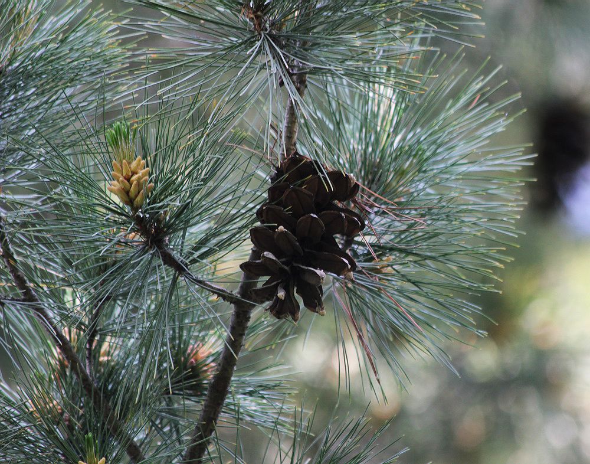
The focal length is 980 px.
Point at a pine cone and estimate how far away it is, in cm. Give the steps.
Position in the image: (302, 235)
Edges: (282, 317), (319, 163)
Size in pixels = sqrt((319 - 282)^2 + (317 - 163)^2) = 158 px
Physical size ≈ 7.8 cm
Distance from the camera = focal length * physical size / size in pixels = 980 * 7.8 / 158 = 48.4 cm
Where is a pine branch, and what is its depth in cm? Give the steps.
Position in the image: (180, 264)
Edges: (135, 222), (235, 303)
Size in pixels = sqrt((235 - 135)^2 + (303 - 222)^2) = 129 px
Physical size ≈ 6.4 cm
Distance from the camera = focal length * physical size / size in pixels = 980 * 6.4 / 129 = 48.6 cm
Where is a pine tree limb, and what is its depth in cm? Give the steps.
Position in the image: (236, 317)
Edges: (198, 462), (304, 75)
Size in pixels = sqrt((304 - 198)^2 + (462 - 75)^2) = 401 px
Physical size ≈ 21.2 cm
Distance from the camera = focal length * physical size / size in pixels = 980 * 21.2 / 401 = 51.8 cm
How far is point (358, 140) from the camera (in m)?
0.58
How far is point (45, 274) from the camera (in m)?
0.56
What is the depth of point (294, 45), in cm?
49.8
